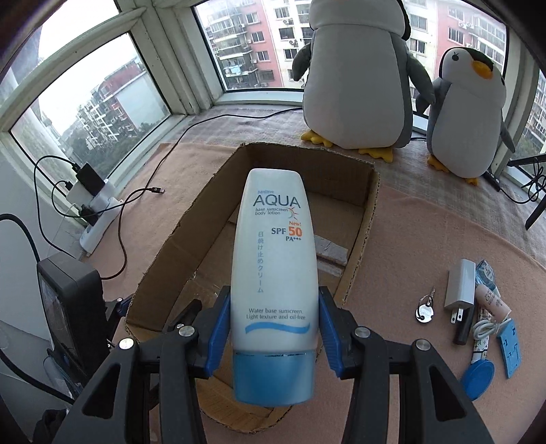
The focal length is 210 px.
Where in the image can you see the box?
(368, 205)

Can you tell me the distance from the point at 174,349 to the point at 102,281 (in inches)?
13.04

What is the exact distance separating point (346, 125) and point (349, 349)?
282mm

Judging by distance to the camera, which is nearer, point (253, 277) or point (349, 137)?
point (253, 277)

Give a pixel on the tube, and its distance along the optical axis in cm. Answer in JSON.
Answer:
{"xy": [273, 256], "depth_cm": 10.7}

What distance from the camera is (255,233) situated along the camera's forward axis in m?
0.113

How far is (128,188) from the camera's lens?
37.6 centimetres

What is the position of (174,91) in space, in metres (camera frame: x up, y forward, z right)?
(0.377, 0.402, -0.257)

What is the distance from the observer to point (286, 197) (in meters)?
0.126

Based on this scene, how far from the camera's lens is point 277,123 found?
36.9cm

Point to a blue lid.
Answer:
(478, 373)

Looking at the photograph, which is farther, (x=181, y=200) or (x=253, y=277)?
(x=181, y=200)

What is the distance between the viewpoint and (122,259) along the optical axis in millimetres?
281

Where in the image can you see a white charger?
[460, 287]

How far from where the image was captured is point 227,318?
0.097 meters

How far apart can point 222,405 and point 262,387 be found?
0.310ft

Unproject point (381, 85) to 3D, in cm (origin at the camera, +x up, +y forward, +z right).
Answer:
(19.2, 18.9, 13.6)

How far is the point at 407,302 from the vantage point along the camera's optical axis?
0.176m

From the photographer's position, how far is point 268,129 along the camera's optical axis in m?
0.364

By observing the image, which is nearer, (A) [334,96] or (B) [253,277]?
(B) [253,277]

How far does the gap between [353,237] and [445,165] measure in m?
0.213
